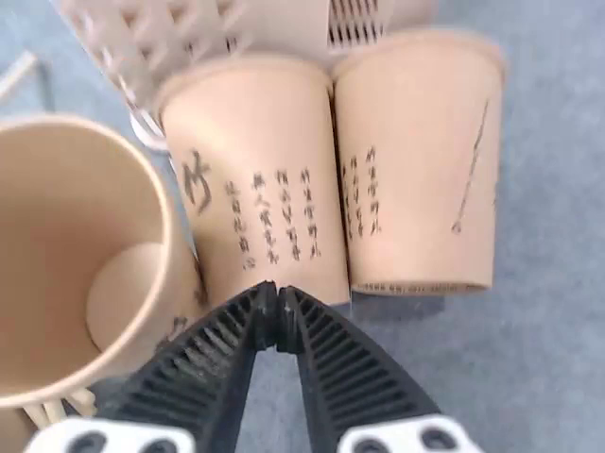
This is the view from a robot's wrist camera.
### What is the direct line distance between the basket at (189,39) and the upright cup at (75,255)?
approx. 9.9 cm

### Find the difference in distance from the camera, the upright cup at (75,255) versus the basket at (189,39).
approx. 2.9 cm

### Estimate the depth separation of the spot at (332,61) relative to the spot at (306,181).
approx. 2.3 cm

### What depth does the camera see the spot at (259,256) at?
approx. 14.5 cm

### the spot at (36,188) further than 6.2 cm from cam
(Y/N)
Y

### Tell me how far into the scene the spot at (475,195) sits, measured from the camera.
approx. 14.6 cm

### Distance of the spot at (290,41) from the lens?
approx. 16.0 cm

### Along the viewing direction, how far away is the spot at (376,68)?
approx. 15.2 cm

